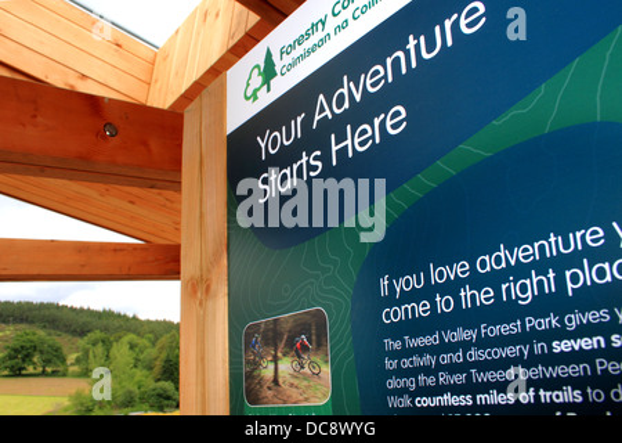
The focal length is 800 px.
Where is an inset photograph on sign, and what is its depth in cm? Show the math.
Pixel: (288, 360)
Edges: (267, 404), (311, 309)
Apparent span = √((311 - 267)² + (404 - 309)²) = 105 px
Physical span ≈ 15.2 cm
Depth = focal length · physical span / apparent span = 800 · 15.2 / 105 = 115.8 cm
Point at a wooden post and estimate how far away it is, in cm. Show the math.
Pixel: (205, 258)
Edges: (202, 413), (216, 80)
Apparent span = √((216 - 202)² + (413 - 80)²) = 333 px
Physical span ≈ 57.3 cm
Depth = focal length · physical span / apparent span = 800 · 57.3 / 333 = 137.7 cm
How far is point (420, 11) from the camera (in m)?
1.07
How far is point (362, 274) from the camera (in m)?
1.08
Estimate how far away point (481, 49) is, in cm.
98.7
